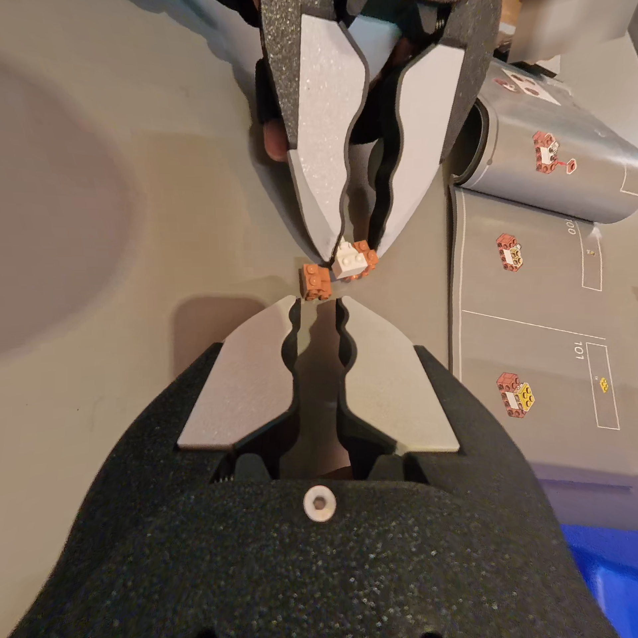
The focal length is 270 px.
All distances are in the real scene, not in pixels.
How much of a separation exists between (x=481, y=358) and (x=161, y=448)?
0.564 ft

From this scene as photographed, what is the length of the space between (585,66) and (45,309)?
49.3 cm

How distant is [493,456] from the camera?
6.2cm

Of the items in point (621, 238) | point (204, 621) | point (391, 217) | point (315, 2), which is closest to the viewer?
point (204, 621)

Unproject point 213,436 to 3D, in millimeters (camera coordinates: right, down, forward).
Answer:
(-25, 28, 65)

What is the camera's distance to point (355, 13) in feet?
0.317

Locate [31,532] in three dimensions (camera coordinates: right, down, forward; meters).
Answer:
(-0.115, 0.085, 0.107)

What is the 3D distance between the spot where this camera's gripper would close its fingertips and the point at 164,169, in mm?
118

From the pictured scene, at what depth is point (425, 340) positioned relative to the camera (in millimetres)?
163

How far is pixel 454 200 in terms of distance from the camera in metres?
0.184

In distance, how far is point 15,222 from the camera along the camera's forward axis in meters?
0.133

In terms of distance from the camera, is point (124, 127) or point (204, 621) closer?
point (204, 621)

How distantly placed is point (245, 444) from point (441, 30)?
0.547ft

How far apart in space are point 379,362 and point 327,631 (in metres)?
0.061

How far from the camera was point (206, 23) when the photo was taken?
0.187 meters

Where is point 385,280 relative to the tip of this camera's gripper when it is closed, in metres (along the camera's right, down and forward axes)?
(0.042, -0.014, 0.024)

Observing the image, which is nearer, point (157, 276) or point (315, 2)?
point (315, 2)

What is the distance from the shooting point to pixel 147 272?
0.460 feet

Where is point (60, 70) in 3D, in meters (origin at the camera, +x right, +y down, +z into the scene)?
(-0.151, -0.145, 0.156)

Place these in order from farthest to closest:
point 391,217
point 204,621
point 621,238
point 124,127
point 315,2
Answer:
point 621,238 > point 124,127 > point 391,217 > point 315,2 > point 204,621

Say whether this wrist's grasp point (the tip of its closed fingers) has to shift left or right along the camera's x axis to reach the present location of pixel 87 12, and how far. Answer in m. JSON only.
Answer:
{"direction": "left", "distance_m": 0.146}

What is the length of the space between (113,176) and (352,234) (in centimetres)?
13.9

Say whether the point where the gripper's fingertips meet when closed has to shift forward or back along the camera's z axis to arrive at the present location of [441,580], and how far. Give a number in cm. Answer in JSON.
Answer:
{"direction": "back", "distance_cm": 10.3}

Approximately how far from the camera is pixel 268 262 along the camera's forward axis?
15.5 cm

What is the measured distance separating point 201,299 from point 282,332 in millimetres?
67

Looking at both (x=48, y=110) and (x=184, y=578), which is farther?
(x=48, y=110)

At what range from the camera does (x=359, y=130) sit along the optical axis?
0.499 ft
